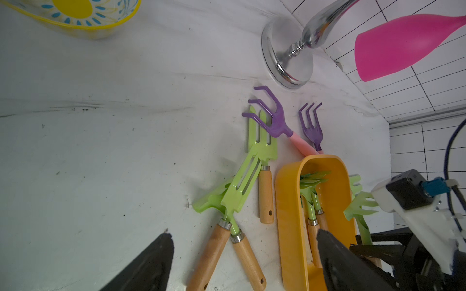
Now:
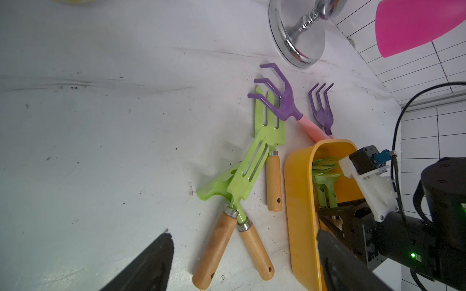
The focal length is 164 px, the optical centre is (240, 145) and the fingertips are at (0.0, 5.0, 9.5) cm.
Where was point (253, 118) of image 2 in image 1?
[246, 135]
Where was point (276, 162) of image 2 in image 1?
[268, 176]
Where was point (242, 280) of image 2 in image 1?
out of view
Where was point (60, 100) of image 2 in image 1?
[72, 121]
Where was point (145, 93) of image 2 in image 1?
[148, 113]
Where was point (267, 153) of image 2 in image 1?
[260, 167]
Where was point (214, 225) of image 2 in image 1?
[208, 237]
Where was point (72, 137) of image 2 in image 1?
[80, 154]
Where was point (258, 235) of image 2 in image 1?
[250, 247]
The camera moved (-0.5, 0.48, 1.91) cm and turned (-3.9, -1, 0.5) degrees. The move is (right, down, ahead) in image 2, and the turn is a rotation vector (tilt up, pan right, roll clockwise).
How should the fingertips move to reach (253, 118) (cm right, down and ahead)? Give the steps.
Same point in image 1: (246, 135)
Lens distortion: small
Without the rotation = (246, 135) rotated by (3.9, 1, -0.5) degrees = (249, 124)
Parallax in y = 124 - 118 = 6 px, too small to triangulate
Depth ~ 26.9 cm
Right of the camera ~ 2.1 cm
Down from the camera ~ -4.2 cm
Offset = (right, down, depth) - fingertips = (2.1, -4.2, 26.9) - (0.0, 5.0, 9.5) = (2.1, -9.2, 17.4) cm
Would the fingertips close on that exact spot? no
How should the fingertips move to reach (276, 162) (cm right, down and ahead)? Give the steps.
Same point in image 1: (268, 176)
Lens distortion: small
Without the rotation = (268, 176) rotated by (3.9, 1, -0.5) degrees = (271, 164)
Parallax in x = 271 - 276 = -5 px, too small to triangulate
Depth ~ 26.3 cm
Right of the camera ~ 5.8 cm
Down from the camera ~ 2.5 cm
Offset = (right, down, depth) - fingertips = (5.8, 2.5, 26.3) - (0.0, 5.0, 9.5) = (5.8, -2.5, 16.8) cm
Would the fingertips close on that exact spot? no
